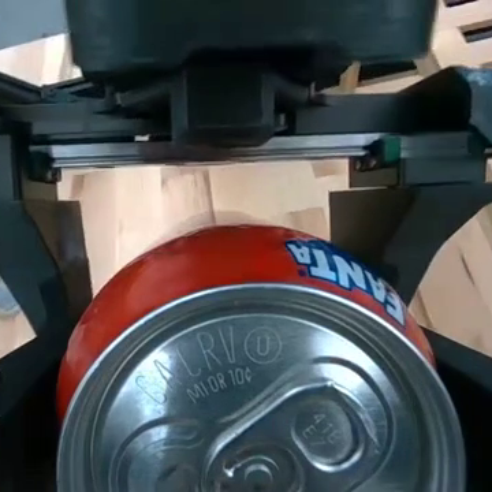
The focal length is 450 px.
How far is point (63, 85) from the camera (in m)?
0.474
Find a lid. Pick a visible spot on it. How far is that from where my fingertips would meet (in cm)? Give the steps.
Where the fingertips would meet: pixel (236, 324), depth ≈ 10.9 cm
Lid: pixel (260, 391), depth ≈ 6.4 cm
Ahead = object depth - fingertip depth = 6.4 - 10.9 = -4.5 cm
Right of the fingertips ≈ -0.1 cm
Down from the fingertips ≈ 0.2 cm
Total distance = √(ahead² + right² + down²) = √((-4.5)² + (-0.1)² + 0.2²) = 4.5 cm
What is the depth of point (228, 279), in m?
0.066
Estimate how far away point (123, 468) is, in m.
0.064
